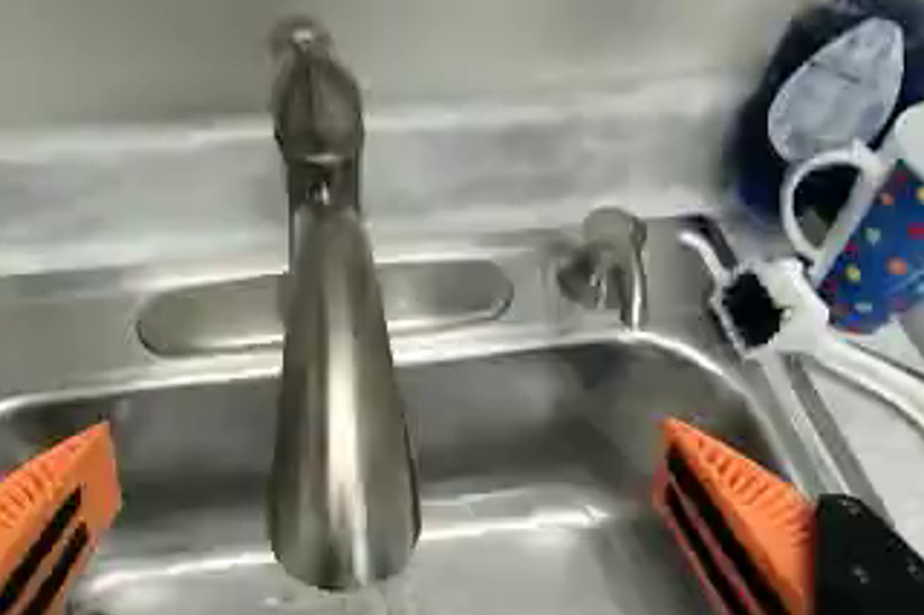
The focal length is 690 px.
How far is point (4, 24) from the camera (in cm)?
40.6
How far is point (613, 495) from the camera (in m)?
0.596
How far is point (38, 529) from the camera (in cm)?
14.4
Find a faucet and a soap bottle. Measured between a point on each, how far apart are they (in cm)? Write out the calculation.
Faucet: at (342, 474), depth ≈ 21.6 cm
Soap bottle: at (867, 47), depth ≈ 41.0 cm
Difference in the image plane ≈ 36.2 cm
Depth difference = 41.0 − 21.6 = 19.4 cm
Straight-line distance = √(difference in the image plane² + depth difference²) = √(36.2² + 19.4²) = 41.1 cm
